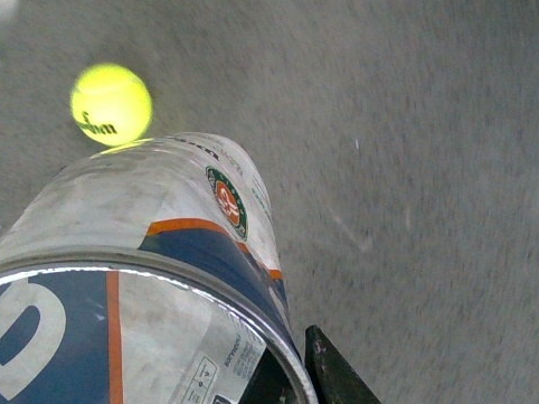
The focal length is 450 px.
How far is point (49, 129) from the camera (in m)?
0.465
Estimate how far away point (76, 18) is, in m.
0.450
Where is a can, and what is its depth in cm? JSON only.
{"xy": [85, 367], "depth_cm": 12.1}
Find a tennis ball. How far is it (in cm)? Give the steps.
Location: (112, 111)
Opposite edges: (74, 86), (148, 123)
Span in pixels = √((148 − 74)² + (123 − 86)²) = 83 px
Real span ≈ 7.0 cm
Depth = focal length × real span / span in pixels = 450 × 7.0 / 83 = 38.0 cm
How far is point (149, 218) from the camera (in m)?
0.081
